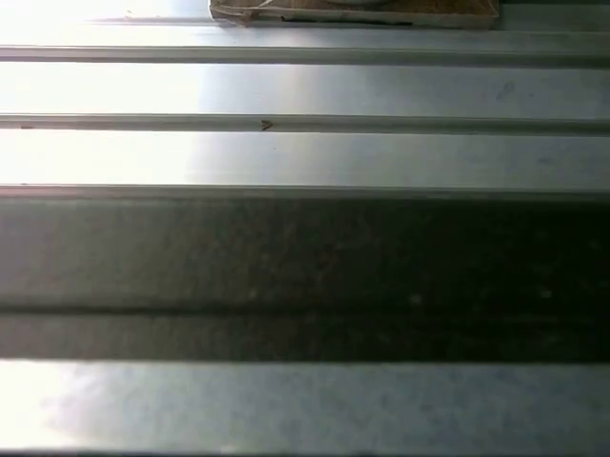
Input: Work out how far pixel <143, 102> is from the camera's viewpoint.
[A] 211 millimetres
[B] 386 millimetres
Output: A
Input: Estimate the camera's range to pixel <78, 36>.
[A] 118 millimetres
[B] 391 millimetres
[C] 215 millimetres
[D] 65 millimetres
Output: C
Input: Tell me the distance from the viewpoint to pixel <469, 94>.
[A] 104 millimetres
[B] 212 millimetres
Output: B
